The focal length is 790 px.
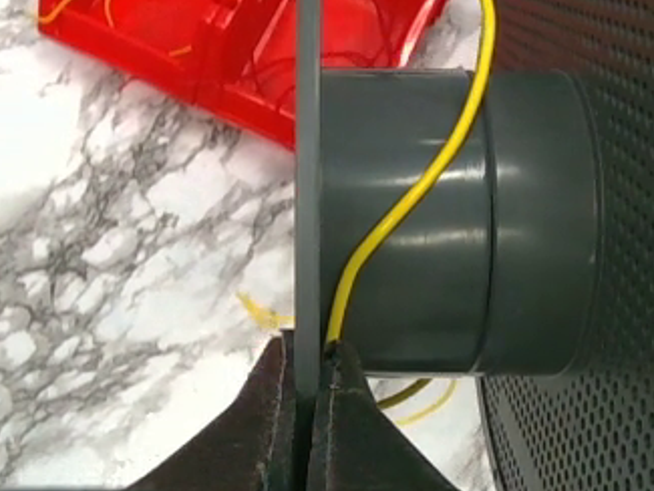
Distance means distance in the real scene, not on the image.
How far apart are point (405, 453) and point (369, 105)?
0.099 metres

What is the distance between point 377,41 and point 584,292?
1.454 ft

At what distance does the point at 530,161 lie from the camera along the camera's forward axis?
0.548 ft

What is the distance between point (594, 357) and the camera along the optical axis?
0.539 feet

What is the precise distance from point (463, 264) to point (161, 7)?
470mm

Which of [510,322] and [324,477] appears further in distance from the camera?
[510,322]

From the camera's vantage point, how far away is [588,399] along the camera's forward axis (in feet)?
0.541

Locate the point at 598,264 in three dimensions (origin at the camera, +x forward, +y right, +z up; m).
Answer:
(0.164, 0.057, -0.004)

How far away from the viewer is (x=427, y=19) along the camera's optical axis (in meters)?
0.507

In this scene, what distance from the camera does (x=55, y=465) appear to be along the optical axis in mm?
516

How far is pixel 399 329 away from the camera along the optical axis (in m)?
0.175

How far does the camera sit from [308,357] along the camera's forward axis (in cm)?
11.5

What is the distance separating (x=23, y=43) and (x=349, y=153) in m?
0.480

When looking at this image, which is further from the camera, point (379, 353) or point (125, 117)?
point (125, 117)

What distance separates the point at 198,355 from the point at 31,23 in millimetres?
271

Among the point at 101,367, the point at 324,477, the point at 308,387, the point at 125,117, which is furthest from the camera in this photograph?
the point at 125,117

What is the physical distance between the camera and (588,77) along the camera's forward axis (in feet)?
0.569

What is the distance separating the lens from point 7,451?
0.517 m

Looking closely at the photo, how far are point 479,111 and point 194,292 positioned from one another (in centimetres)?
39.2

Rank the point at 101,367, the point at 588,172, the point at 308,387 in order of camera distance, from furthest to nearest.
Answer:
1. the point at 101,367
2. the point at 588,172
3. the point at 308,387

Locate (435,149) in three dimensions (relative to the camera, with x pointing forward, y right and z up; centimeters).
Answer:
(16.9, 2.3, 2.0)

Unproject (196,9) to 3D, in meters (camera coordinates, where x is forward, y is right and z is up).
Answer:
(0.579, -0.095, 0.172)

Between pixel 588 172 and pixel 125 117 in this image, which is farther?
pixel 125 117
